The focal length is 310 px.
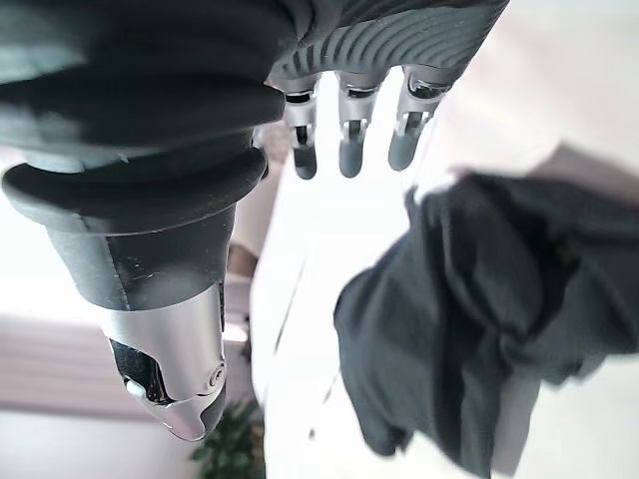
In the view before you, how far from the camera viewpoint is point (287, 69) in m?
0.10

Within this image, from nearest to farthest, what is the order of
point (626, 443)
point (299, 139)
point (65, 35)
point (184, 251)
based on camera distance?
point (65, 35), point (184, 251), point (299, 139), point (626, 443)

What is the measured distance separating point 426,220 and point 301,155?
19.3 cm

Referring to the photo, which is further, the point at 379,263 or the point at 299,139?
the point at 379,263

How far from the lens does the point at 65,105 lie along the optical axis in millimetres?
41

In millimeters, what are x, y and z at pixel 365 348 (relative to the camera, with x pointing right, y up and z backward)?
(74, -114, -379)

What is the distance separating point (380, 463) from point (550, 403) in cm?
24.6

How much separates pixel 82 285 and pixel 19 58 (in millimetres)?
41

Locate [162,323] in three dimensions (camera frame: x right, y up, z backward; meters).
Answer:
(-0.032, -0.016, -0.070)

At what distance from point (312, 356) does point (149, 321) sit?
2.171 feet

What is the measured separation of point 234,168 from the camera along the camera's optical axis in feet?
0.20

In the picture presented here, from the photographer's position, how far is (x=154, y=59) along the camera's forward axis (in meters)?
0.04

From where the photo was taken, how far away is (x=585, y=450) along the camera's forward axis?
253 mm

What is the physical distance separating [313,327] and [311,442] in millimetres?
225

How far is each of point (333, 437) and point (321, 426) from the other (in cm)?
4.9

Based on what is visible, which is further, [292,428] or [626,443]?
[292,428]

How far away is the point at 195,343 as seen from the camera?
3.10 inches

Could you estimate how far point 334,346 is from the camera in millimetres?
608

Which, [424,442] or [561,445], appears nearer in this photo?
[561,445]

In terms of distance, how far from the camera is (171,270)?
64mm

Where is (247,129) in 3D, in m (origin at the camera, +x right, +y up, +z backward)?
(-0.011, 0.024, -0.060)

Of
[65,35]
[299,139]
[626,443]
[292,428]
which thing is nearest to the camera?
[65,35]

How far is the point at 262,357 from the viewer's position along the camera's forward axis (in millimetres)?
1013
